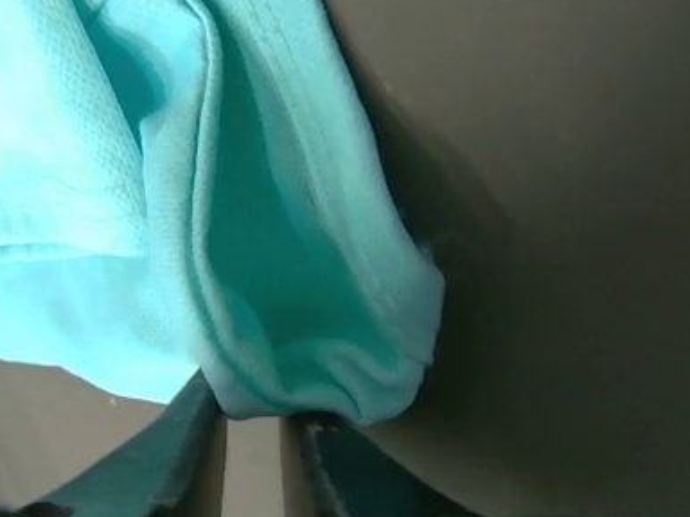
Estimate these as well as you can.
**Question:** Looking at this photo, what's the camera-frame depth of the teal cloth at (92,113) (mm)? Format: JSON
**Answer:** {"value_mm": 138}

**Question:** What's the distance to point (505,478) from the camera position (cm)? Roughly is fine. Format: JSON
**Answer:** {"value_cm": 12}

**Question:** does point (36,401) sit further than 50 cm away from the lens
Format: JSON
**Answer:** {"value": false}

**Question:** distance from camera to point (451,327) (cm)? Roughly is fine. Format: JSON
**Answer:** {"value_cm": 11}

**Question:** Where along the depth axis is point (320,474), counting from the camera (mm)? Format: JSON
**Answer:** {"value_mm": 87}

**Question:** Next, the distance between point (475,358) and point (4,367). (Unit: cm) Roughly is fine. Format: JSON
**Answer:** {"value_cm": 30}

